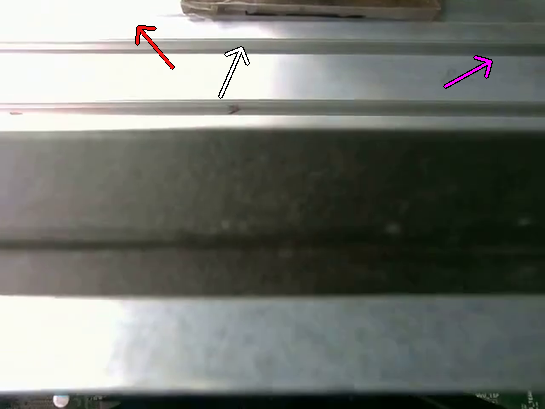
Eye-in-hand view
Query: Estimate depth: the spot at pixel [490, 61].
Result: 20.8 cm
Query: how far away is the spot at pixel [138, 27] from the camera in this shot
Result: 21.1 cm
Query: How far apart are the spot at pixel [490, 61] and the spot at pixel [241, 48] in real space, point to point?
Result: 15.5 cm
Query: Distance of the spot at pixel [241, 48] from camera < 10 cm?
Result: no
